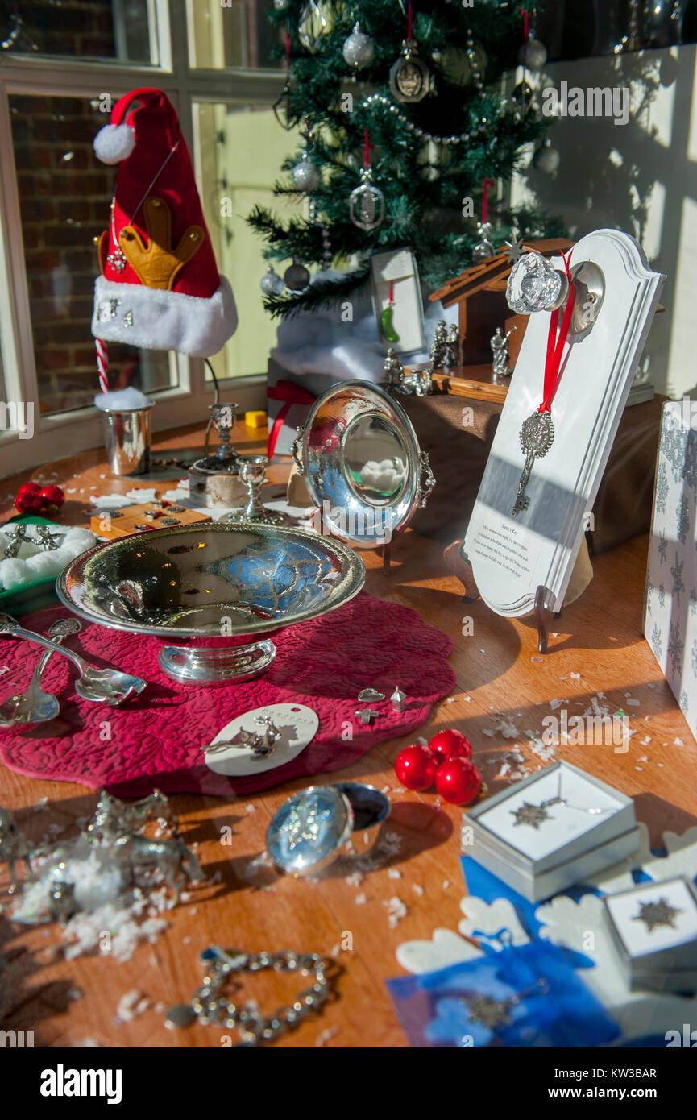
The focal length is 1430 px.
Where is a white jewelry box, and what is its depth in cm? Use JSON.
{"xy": [553, 831], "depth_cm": 85.1}
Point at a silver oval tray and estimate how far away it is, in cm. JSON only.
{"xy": [211, 586], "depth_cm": 106.4}
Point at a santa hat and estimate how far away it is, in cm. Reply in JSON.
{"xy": [157, 240], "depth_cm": 141.6}
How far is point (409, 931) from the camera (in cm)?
82.0
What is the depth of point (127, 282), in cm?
143.2
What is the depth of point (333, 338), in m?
1.532
